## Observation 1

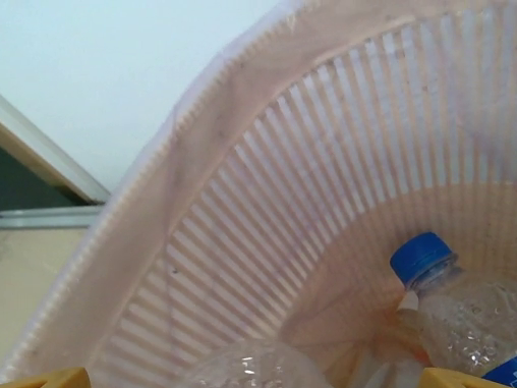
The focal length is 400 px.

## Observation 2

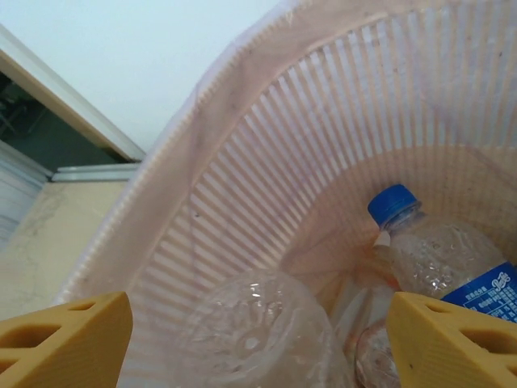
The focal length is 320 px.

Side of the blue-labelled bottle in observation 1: right.
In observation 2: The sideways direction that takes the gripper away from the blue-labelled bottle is left.
